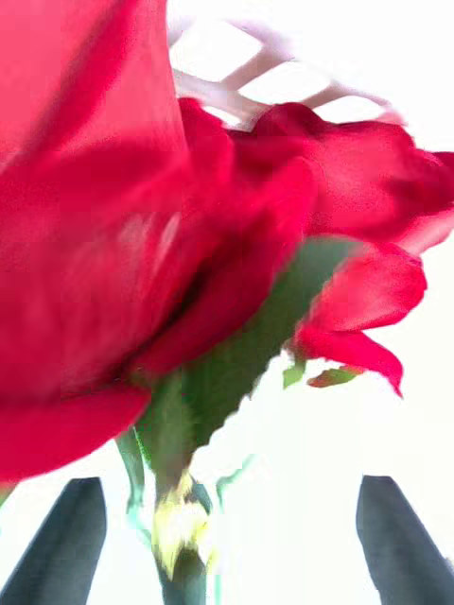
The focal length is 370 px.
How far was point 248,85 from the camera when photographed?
10.6 centimetres

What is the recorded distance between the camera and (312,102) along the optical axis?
0.11 m

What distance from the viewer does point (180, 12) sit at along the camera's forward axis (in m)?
0.08

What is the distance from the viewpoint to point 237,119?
0.12m

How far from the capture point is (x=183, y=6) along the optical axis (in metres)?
0.08

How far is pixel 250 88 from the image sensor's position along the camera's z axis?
0.349ft
